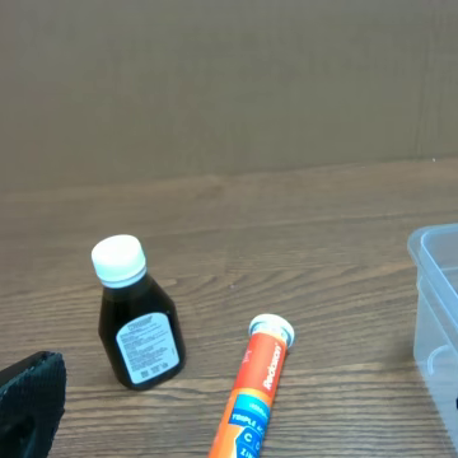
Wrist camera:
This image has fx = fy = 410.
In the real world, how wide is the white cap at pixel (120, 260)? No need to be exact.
Somewhere near 3 cm.
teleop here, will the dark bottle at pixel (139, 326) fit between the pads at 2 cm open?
no
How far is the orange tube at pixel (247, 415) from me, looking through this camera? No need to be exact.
About 24 cm.
